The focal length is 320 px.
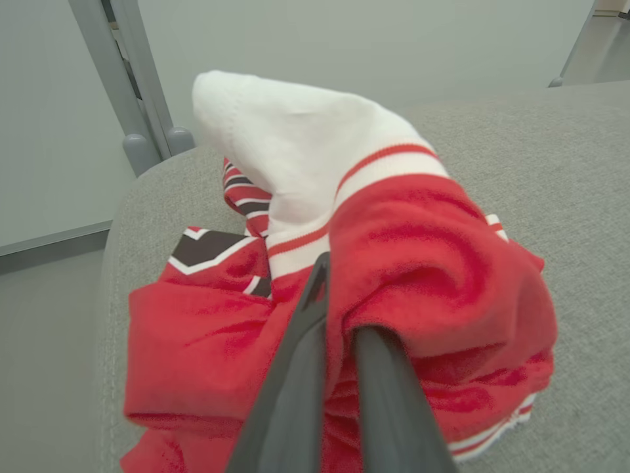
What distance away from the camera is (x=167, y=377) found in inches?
3.90

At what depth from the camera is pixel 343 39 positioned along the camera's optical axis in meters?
0.552

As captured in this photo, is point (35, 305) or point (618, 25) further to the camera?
point (618, 25)

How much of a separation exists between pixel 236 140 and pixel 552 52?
37.33 inches

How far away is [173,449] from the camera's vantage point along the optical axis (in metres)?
0.124

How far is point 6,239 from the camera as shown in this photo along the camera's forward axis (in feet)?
1.883

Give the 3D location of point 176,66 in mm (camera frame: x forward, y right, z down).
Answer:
(493, -213, -260)

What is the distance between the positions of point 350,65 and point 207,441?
62.1 cm

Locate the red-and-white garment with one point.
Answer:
(434, 262)

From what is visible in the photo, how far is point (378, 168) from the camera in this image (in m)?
0.091

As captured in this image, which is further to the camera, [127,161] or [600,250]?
[127,161]

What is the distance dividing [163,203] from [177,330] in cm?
17.1

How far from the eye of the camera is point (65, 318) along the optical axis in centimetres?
56.2

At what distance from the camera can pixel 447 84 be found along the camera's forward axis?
69.0 cm

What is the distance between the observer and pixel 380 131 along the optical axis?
0.328 feet

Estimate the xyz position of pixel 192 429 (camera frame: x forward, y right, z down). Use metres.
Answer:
(0.107, -0.041, 0.064)

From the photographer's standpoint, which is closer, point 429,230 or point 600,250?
point 429,230

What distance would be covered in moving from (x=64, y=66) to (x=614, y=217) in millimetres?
645
